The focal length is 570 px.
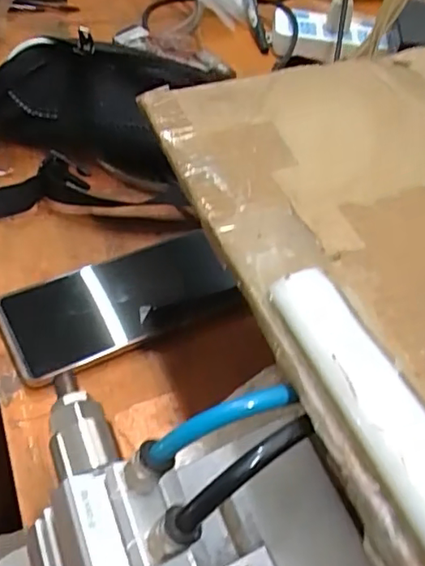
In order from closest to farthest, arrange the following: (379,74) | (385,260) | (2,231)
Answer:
(385,260) < (379,74) < (2,231)

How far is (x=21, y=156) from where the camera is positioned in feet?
1.69

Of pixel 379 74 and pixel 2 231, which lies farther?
pixel 2 231

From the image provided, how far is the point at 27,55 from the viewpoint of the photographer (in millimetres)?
473

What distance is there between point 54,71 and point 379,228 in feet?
1.10

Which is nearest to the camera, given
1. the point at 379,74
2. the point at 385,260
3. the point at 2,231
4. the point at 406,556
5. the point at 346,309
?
the point at 406,556

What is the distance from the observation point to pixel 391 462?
17.9 centimetres

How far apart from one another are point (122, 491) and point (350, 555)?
107 millimetres

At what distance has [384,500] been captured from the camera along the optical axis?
0.602 feet

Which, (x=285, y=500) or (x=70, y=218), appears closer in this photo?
(x=285, y=500)

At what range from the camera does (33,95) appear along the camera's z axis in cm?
49.6

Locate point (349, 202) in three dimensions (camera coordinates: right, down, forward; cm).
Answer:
(7.0, -4.1, 28.9)

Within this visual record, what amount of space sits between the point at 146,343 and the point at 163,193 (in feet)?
0.52

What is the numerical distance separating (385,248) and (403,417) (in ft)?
0.32

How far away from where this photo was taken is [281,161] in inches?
12.17

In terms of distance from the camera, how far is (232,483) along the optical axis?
0.20m

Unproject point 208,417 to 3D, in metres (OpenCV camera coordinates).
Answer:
(-0.001, 0.050, 0.215)

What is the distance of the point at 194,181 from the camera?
0.30m

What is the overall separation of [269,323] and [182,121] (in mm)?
155

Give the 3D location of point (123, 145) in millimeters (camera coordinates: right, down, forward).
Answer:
(-75, -117, 491)

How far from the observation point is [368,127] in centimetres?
33.4

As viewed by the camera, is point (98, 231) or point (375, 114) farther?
point (98, 231)

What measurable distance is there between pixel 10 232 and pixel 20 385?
0.14 metres
